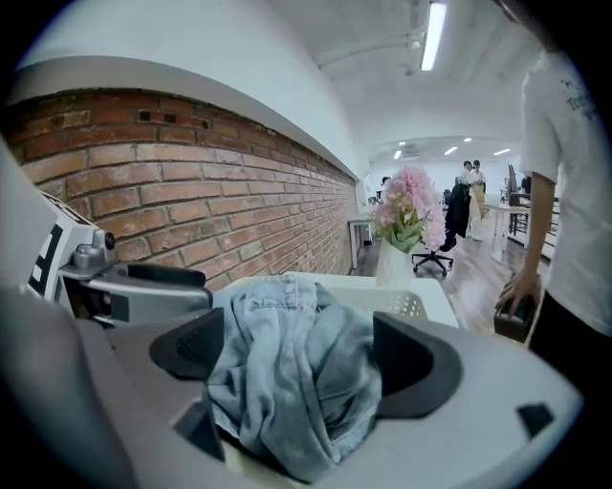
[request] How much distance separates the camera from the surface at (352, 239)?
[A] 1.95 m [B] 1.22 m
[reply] [A]
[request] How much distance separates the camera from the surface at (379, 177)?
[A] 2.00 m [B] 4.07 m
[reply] [B]
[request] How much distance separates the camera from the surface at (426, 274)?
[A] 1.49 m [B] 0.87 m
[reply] [A]
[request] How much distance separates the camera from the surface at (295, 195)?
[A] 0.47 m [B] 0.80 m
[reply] [B]
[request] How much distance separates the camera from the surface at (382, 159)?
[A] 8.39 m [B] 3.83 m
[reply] [B]
